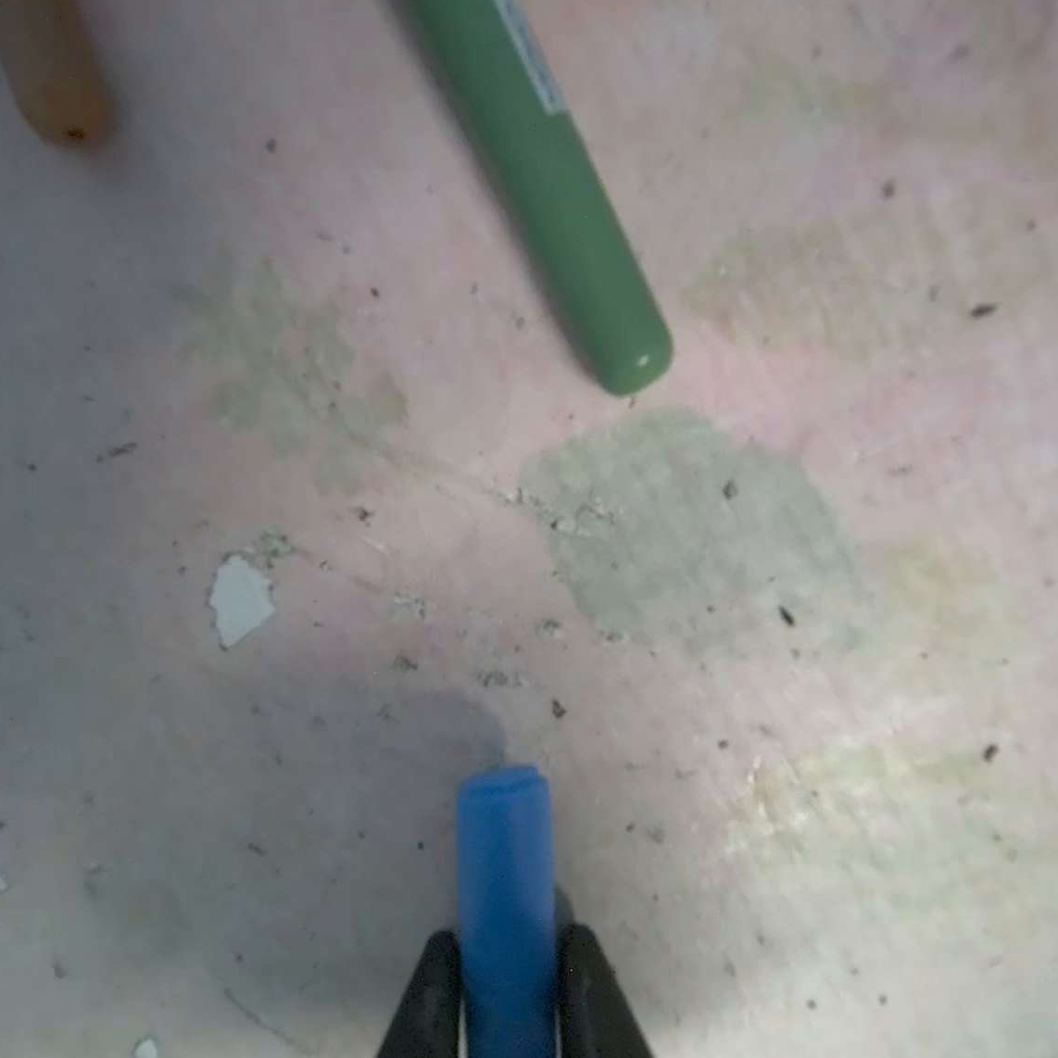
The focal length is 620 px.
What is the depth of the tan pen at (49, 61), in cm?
7.6
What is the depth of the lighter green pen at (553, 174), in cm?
7.8
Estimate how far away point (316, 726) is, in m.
0.094
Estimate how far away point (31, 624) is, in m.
0.094
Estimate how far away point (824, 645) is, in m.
0.088
